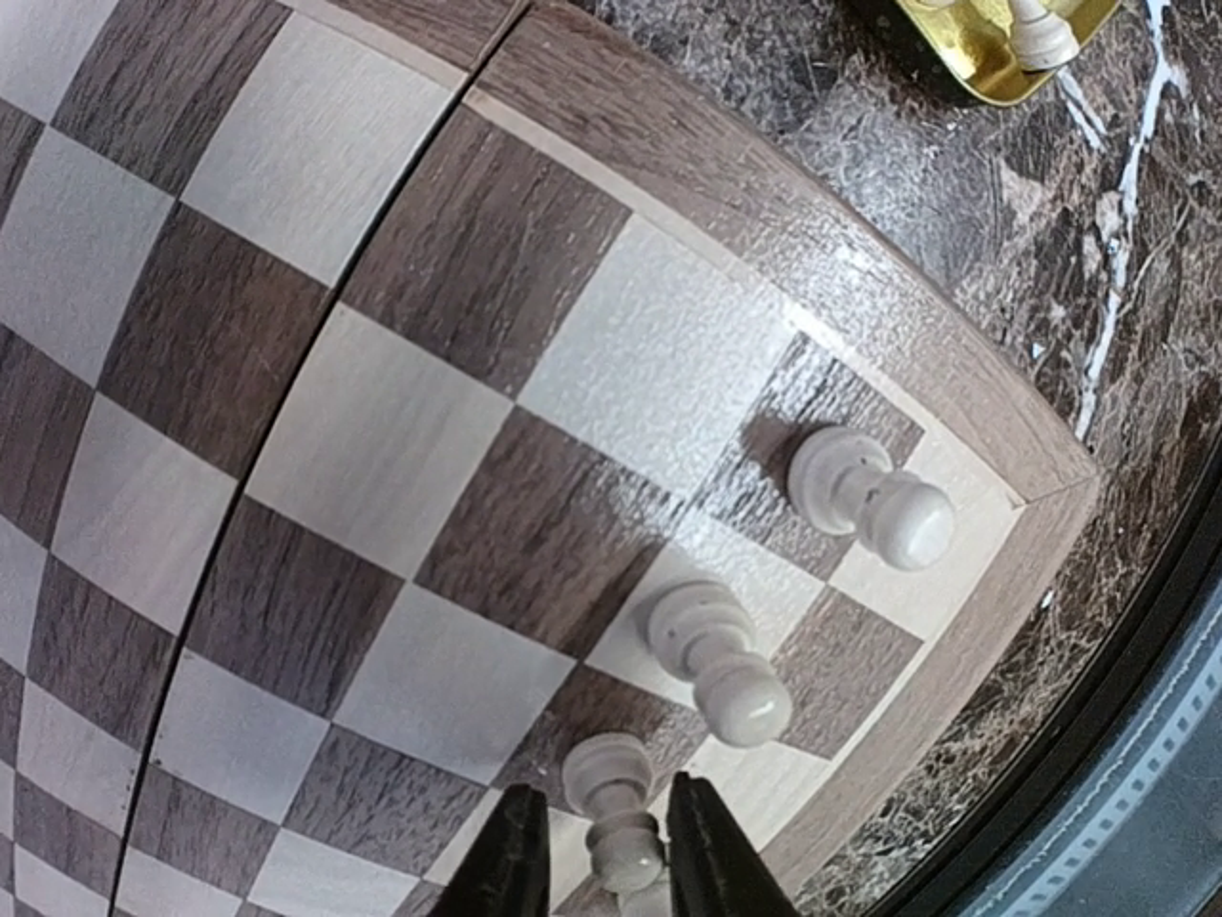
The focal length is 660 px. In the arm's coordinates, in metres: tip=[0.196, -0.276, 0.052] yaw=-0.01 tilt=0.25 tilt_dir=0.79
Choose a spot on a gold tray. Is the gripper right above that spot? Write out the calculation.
Gold tray: pixel (969, 33)
Where the gripper would land: (610, 808)
Offset right in the picture ≈ 0.089 m
Offset up in the picture ≈ 0.137 m
Picture right, in the arm's axes = (cos(yaw), sin(yaw)) = (cos(-0.01), sin(-0.01)) = (1.000, -0.010)
Picture up, in the arm's axes = (-sin(yaw), cos(yaw)) = (0.010, 1.000)
Move = offset right × picture right + offset up × picture up = 0.089 × (1.000, -0.010) + 0.137 × (0.010, 1.000) = (0.090, 0.136) m
Goal = tip + move = (0.196, -0.276) + (0.090, 0.136) = (0.286, -0.140) m
Distance to move = √(0.090² + 0.136²) = 0.163 m
Lined up (within 0.02 m)? 0.163 ≥ 0.02, so no
